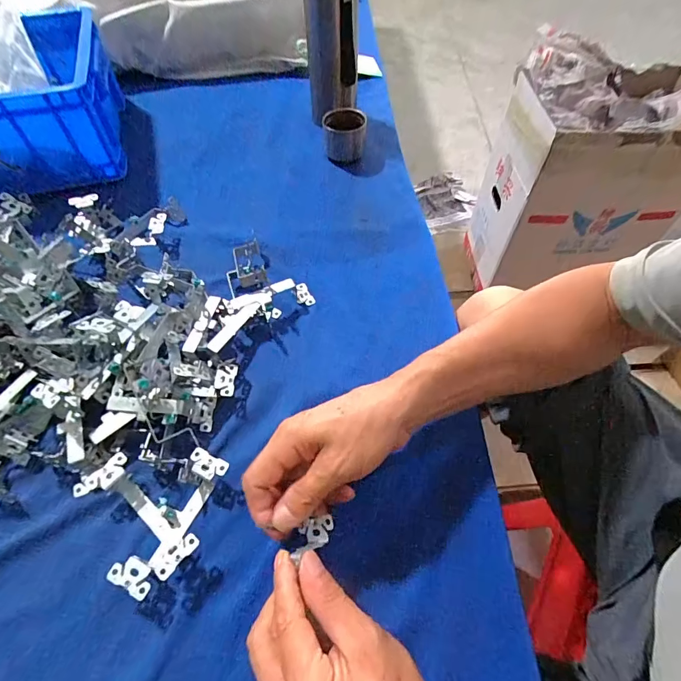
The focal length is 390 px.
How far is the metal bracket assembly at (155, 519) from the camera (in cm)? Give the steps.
Endpoints: (73, 489), (213, 489)
Actual size ≈ 11.5 cm
Apparent size = 213 - 73 = 140 px
Distance = focal length · actual size / apparent size = 390 · 11.5 / 140 = 32.0 cm
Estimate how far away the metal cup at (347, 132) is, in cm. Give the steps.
Endpoints: (344, 107), (344, 164)
Actual size ≈ 8.5 cm
Apparent size = 164 - 107 = 57 px
Distance = focal length · actual size / apparent size = 390 · 8.5 / 57 = 58.2 cm
